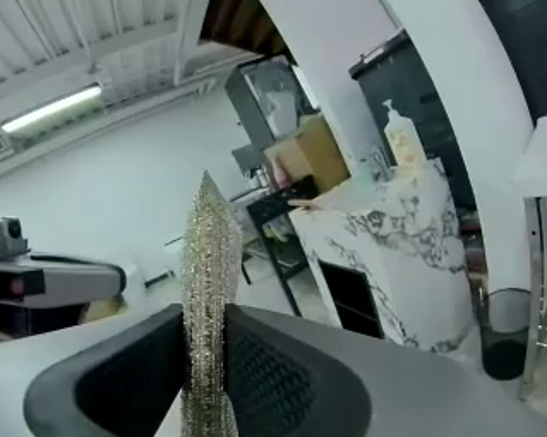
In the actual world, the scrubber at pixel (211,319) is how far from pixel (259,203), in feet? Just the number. 4.9
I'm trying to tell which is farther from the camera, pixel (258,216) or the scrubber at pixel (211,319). pixel (258,216)
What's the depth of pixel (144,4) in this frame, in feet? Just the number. 5.7
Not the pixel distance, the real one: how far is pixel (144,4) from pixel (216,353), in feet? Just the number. 9.5
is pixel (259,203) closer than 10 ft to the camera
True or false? True
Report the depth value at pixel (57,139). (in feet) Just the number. 8.8
